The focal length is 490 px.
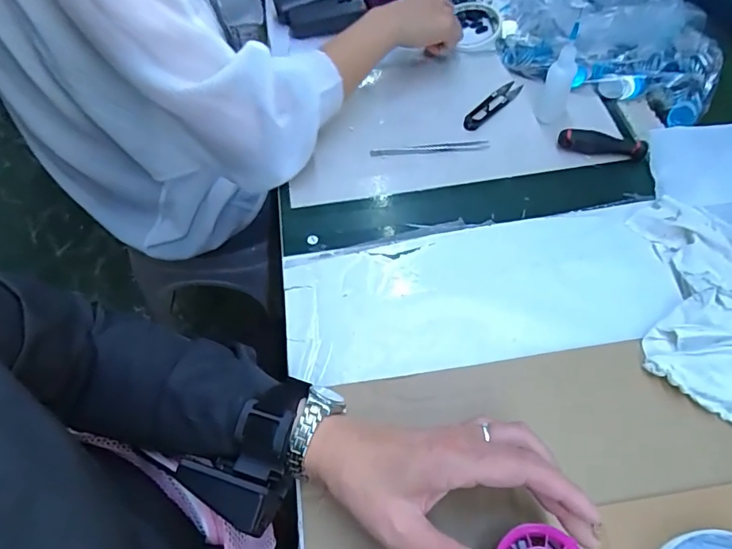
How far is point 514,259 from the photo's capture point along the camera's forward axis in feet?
1.546

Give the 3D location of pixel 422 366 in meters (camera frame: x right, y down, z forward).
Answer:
(0.048, 0.079, 0.411)

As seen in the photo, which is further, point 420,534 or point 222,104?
point 222,104

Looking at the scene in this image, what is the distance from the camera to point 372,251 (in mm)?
484

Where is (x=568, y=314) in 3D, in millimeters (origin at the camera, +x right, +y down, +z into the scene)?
(182, 36, 434)

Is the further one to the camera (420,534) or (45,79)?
(45,79)

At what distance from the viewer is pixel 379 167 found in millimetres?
546

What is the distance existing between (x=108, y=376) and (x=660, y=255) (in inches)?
19.10

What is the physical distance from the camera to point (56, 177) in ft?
2.107

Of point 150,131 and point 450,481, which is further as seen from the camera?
point 150,131

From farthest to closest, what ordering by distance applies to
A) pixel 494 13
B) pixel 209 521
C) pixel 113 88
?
pixel 494 13 > pixel 113 88 > pixel 209 521

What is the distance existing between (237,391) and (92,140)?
16.52 inches

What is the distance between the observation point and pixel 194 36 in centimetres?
44.9

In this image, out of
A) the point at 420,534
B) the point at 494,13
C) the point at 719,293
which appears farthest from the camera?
the point at 494,13

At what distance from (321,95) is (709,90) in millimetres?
460

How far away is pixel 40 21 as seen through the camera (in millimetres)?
474

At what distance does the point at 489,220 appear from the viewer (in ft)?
1.638

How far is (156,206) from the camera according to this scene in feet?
2.175

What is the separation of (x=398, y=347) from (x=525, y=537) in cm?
17.8

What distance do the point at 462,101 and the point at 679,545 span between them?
485mm

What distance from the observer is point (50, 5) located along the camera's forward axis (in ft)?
1.495

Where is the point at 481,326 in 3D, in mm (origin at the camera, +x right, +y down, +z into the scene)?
(103, 47, 430)

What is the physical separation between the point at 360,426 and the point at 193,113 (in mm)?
339
